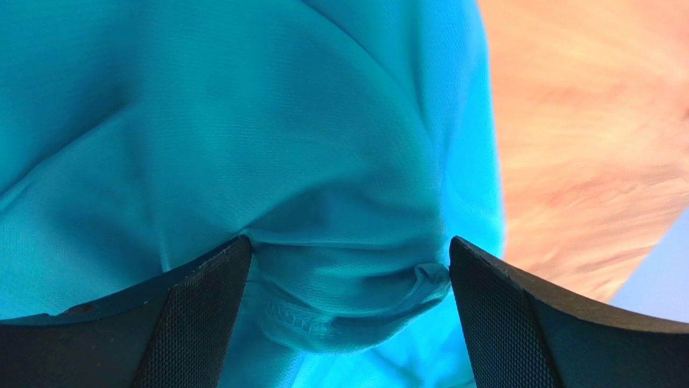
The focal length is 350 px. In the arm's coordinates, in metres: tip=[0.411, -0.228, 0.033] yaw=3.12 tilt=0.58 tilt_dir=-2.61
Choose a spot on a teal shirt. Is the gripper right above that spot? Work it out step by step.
Teal shirt: at (323, 161)
Going straight down, the gripper lands at: (347, 241)
Offset right in the picture ≈ -0.005 m
Offset up in the picture ≈ 0.035 m
Picture right, in the arm's axes = (cos(yaw), sin(yaw)) = (cos(3.12), sin(3.12)) = (-1.000, 0.022)
Picture up, in the arm's axes = (-sin(yaw), cos(yaw)) = (-0.022, -1.000)
Move = offset right × picture right + offset up × picture up = -0.005 × (-1.000, 0.022) + 0.035 × (-0.022, -1.000) = (0.004, -0.035) m
Target = tip + move = (0.411, -0.228) + (0.004, -0.035) = (0.415, -0.263) m
Distance to move = √(0.004² + (-0.035)²) = 0.035 m
Lined up (within 0.02 m)? 0.035 ≥ 0.02, so no
